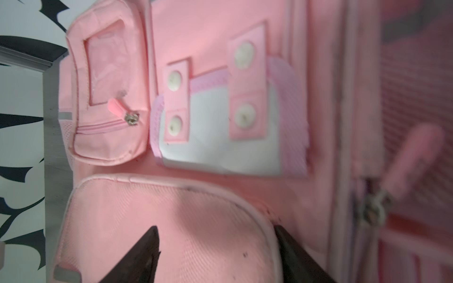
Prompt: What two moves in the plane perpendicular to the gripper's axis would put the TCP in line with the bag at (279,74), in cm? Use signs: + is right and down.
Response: [3.5, -8.0]

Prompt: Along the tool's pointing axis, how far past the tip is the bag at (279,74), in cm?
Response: 3.2

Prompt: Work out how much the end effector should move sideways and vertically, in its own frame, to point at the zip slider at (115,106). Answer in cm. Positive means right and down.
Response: [-9.3, -4.9]

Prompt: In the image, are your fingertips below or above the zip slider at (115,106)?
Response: Below

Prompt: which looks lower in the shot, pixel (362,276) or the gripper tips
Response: Pixel (362,276)

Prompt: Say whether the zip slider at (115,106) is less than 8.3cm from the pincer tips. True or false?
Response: False

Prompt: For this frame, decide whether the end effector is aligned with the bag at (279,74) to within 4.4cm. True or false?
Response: False

